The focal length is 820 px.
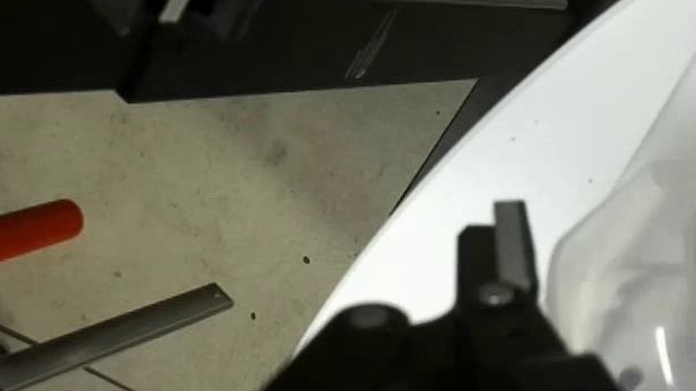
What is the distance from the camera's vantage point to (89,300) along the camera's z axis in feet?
4.806

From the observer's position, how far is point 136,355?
142.4 cm

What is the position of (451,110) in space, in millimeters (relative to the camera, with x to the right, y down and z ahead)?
(132, -108, 1038)

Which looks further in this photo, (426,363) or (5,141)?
(5,141)

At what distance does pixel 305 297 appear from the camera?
1219 mm

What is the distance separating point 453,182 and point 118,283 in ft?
4.106

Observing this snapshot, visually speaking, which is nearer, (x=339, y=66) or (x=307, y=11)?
(x=307, y=11)

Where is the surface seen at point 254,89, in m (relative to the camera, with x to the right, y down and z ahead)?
(-0.055, -0.065, 0.510)

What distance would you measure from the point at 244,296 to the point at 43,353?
0.910m

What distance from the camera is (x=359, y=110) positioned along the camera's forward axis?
1.111 metres

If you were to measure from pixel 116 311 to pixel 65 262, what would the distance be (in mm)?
130

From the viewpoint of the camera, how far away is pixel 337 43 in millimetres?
529

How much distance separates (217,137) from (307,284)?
25.4cm

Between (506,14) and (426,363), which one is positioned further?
(506,14)

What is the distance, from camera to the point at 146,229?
136.0 centimetres

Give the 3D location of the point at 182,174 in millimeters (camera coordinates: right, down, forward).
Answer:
(-245, -33, 1300)

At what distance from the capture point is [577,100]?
214 mm

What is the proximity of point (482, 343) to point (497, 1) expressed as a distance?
323mm

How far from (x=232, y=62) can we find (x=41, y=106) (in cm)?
106.2

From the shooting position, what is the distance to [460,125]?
3.208 feet

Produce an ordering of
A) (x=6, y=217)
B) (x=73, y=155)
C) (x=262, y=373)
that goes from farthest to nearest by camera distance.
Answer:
(x=73, y=155)
(x=262, y=373)
(x=6, y=217)

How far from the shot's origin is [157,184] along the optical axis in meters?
1.330

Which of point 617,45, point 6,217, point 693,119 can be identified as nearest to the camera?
point 693,119
